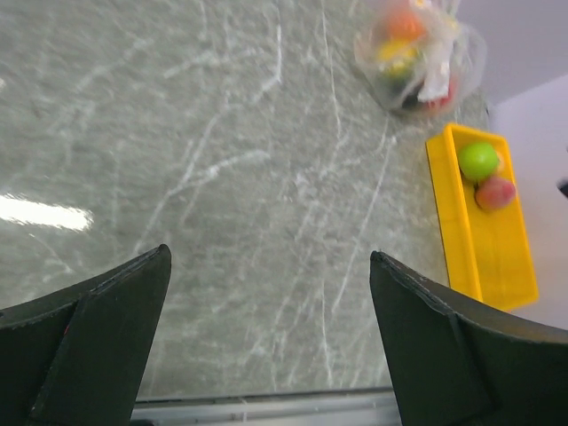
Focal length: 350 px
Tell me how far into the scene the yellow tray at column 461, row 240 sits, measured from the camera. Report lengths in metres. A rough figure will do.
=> around 0.65 metres
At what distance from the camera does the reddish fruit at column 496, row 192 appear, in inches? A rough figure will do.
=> around 29 inches
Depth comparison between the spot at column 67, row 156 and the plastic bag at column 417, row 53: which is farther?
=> the plastic bag at column 417, row 53
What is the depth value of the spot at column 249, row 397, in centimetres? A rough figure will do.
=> around 42 centimetres
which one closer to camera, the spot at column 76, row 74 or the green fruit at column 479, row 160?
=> the spot at column 76, row 74
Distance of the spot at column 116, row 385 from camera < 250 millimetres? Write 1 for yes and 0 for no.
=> 1
